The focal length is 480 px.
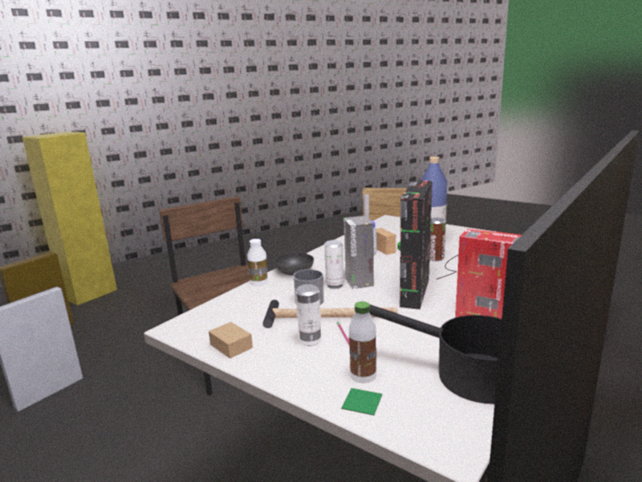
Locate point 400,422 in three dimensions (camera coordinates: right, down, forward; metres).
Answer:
(0.140, 0.319, 0.843)

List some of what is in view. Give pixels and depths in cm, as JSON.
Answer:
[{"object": "box", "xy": [386, 242], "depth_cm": 160.1}, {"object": "can", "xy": [308, 315], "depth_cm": 106.5}, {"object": "bottle", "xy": [257, 264], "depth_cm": 140.2}]

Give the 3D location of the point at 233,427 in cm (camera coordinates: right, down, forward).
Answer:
(-38.3, 82.0, 210.6)

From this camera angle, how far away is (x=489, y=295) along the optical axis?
1126mm

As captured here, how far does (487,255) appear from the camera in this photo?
1.100 m

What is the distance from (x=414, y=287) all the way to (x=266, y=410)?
128.1 cm

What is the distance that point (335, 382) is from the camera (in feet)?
3.152

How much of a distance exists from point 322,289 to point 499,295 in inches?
17.51

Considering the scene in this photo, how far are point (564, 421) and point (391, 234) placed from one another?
29.22 inches

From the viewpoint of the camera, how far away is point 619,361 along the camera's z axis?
2.439 meters

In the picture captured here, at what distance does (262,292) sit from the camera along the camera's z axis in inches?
54.31

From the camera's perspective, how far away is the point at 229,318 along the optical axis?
4.068 feet

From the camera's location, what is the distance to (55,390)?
240.4cm

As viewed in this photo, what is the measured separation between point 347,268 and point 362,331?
0.485 meters

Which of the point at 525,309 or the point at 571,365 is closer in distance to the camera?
the point at 525,309

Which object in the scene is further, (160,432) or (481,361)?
(160,432)

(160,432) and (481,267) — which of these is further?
(160,432)

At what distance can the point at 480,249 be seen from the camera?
1105 millimetres
